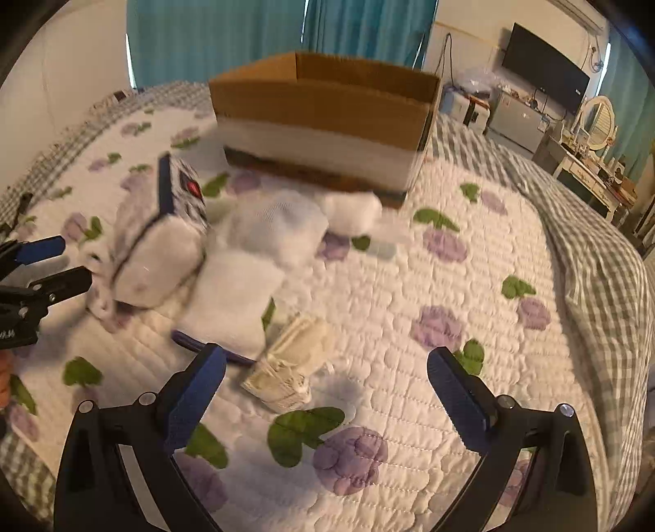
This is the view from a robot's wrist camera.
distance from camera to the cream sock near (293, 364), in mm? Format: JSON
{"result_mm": 130}

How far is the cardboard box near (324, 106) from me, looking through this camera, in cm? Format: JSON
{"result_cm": 17.1}

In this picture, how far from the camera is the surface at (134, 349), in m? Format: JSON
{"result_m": 0.147}

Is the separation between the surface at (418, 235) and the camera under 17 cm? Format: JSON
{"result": false}

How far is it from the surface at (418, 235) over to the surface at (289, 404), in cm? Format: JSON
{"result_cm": 17.8}

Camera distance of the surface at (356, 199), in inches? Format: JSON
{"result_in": 7.6}

